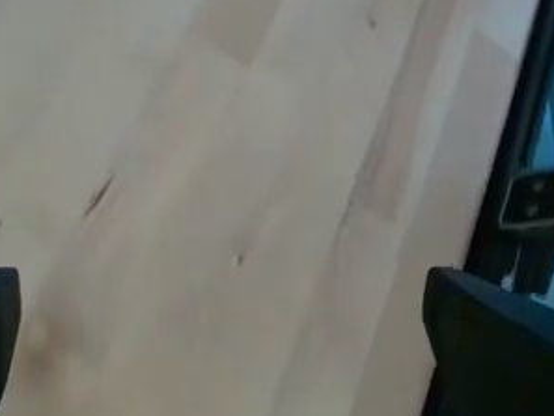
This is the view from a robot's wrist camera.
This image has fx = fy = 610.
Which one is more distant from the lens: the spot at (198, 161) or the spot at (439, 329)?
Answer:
The spot at (198, 161).
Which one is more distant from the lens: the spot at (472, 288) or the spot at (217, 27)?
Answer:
The spot at (217, 27).
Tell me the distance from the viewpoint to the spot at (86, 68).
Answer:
32.6 centimeters.
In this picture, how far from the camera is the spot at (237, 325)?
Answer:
34.0 centimeters.
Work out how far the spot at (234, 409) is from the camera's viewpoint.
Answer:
33.0 centimeters.
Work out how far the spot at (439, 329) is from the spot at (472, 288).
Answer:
1.0 centimeters.
